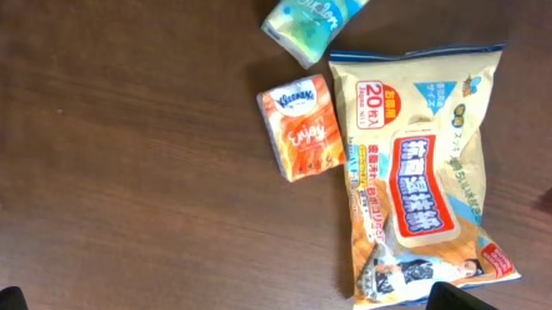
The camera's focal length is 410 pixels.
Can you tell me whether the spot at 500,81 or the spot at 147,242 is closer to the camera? The spot at 147,242.
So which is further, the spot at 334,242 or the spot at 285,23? The spot at 334,242.
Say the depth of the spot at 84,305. 31.8 cm.
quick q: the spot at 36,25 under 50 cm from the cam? Yes.
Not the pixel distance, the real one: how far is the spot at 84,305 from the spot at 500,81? 41.6 cm.
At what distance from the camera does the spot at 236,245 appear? 34.4 cm.
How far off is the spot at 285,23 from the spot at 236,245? 18.6 cm.
